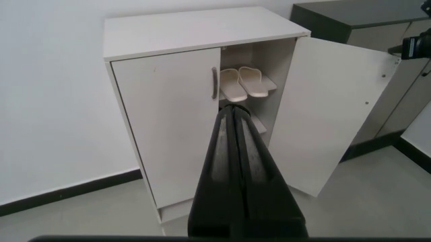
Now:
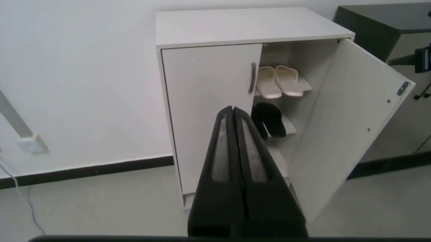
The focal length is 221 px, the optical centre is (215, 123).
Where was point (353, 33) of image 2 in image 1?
[309, 31]
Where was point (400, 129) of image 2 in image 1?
hidden
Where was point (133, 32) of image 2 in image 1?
[81, 42]
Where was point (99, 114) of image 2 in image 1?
[54, 134]
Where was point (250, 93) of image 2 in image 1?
[214, 99]
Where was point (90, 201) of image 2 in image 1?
[55, 229]
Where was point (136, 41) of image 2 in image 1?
[87, 51]
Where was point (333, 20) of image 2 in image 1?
[290, 18]
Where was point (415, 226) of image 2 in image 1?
[381, 205]
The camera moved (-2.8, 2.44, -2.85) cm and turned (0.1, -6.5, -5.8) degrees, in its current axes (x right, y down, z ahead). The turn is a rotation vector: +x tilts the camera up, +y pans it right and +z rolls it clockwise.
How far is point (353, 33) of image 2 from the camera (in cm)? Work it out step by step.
Match in image 1: (309, 31)
Lens distortion: small
Without the rotation = (309, 31) rotated by (-0.1, 6.5, 5.8) degrees = (350, 38)
Shift in y = 38 - 33 = 5 px, too small to triangulate
Estimated depth ~ 62.8 cm
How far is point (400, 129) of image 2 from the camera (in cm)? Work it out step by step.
Match in image 1: hidden, so can't triangulate
Estimated depth ~ 102.8 cm
